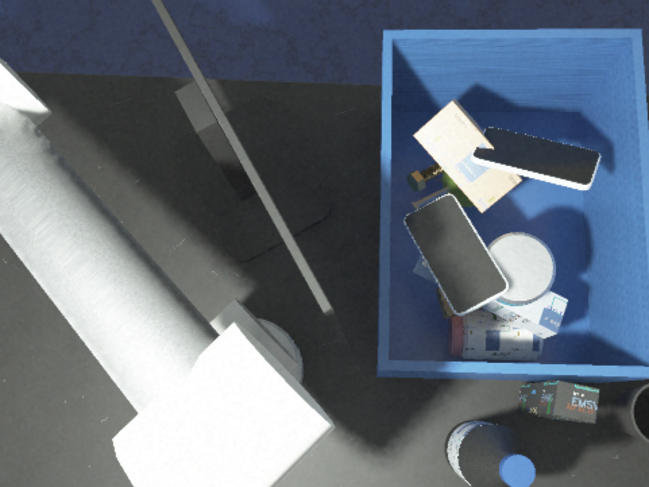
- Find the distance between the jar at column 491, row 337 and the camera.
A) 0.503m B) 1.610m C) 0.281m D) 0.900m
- D
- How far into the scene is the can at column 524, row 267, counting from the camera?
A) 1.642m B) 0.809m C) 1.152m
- B
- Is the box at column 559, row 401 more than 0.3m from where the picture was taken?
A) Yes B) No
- A
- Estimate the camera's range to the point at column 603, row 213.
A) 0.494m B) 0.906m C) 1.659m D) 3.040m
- B
